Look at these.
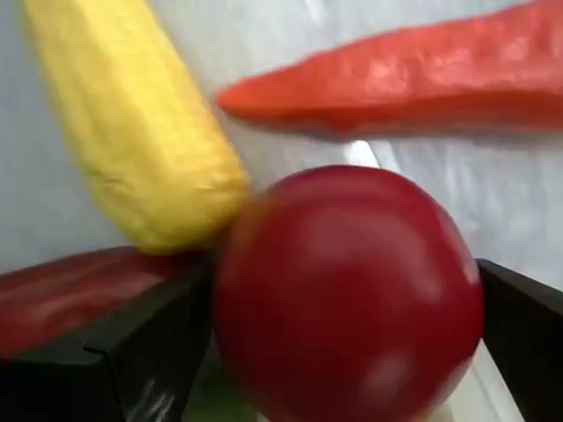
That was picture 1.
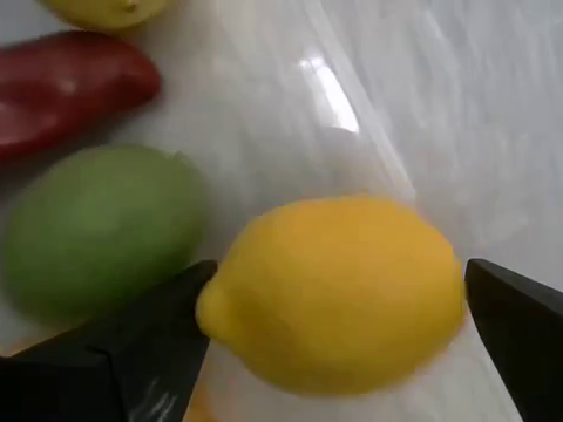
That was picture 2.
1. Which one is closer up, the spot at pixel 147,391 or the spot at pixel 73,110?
Comparing the spot at pixel 147,391 with the spot at pixel 73,110, the nearer to the camera is the spot at pixel 147,391.
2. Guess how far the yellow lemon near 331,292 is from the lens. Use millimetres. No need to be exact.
Measured from the camera, the yellow lemon near 331,292 is 86 mm away.
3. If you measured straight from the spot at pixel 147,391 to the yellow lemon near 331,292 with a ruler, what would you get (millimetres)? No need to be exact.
The estimated distance from the yellow lemon near 331,292 to the spot at pixel 147,391 is 42 mm.
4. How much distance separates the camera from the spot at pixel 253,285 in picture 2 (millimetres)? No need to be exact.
The estimated depth of the spot at pixel 253,285 in picture 2 from the camera is 88 mm.
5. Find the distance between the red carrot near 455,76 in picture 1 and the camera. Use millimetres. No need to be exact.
The z-distance from the camera to the red carrot near 455,76 in picture 1 is 113 mm.
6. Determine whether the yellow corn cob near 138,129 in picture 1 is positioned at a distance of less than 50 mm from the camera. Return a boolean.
false
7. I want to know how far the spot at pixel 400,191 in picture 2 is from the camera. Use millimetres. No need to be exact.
The distance from the camera to the spot at pixel 400,191 in picture 2 is 138 mm.
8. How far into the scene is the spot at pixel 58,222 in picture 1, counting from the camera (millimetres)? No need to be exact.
The picture puts the spot at pixel 58,222 in picture 1 at a depth of 150 mm.
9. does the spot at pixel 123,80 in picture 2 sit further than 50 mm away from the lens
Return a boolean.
true
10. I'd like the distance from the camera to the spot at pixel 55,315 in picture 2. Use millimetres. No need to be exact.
The spot at pixel 55,315 in picture 2 sits 105 mm from the camera.
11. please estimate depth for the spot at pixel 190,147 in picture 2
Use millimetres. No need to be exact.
The depth of the spot at pixel 190,147 in picture 2 is 139 mm.
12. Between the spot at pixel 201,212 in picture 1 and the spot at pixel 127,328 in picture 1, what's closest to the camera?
When the spot at pixel 201,212 in picture 1 and the spot at pixel 127,328 in picture 1 are compared by distance to the camera, the closer is the spot at pixel 127,328 in picture 1.
